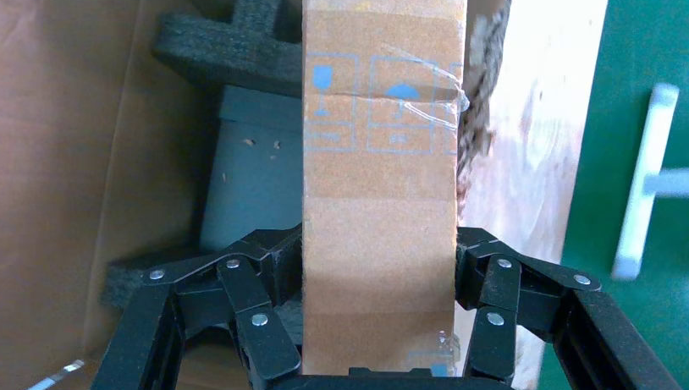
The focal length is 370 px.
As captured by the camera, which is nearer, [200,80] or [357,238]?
[357,238]

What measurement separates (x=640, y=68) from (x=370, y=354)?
415mm

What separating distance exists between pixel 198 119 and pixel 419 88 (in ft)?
1.21

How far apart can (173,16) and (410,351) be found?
0.38 meters

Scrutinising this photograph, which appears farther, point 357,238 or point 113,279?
point 113,279

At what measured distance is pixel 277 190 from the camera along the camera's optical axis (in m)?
0.46

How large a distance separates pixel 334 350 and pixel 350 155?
2.52 inches

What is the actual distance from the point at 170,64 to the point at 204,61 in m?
0.05

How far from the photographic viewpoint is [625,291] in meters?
0.38

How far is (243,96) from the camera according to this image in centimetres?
44.0

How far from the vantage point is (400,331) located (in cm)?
12.1

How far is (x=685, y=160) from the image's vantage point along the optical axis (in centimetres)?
36.5

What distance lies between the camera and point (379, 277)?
12.0 centimetres

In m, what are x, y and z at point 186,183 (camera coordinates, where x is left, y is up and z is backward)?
(0.187, 0.014, -0.439)

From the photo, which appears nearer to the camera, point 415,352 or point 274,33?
point 415,352

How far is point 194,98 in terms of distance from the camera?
1.416 ft

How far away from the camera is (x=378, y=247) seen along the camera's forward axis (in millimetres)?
119

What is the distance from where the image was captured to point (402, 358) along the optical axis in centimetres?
12.1

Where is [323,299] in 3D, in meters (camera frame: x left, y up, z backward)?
(0.007, -0.034, -0.119)

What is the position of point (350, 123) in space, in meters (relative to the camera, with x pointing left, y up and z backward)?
(-0.002, 0.022, -0.117)

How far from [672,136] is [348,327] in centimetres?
42.3
